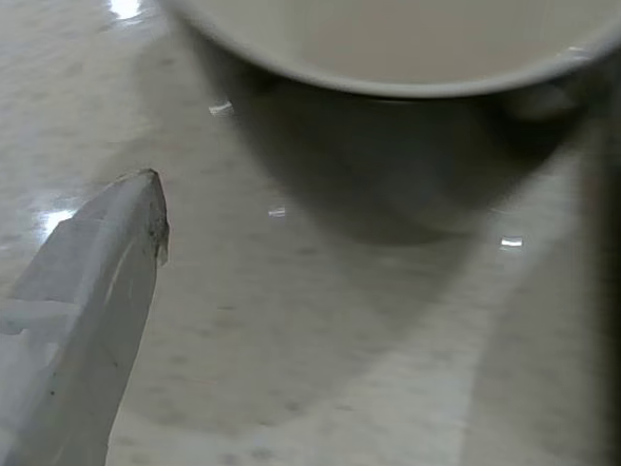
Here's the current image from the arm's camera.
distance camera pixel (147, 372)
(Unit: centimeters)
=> 18.3 centimeters.
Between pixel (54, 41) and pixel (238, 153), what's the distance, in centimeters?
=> 7.7 centimeters.
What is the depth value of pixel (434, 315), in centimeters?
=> 18.2 centimeters.
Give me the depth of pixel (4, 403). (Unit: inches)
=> 3.3 inches.
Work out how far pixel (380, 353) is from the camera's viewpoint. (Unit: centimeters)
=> 17.9 centimeters.
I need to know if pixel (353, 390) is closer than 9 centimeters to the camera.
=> Nope.
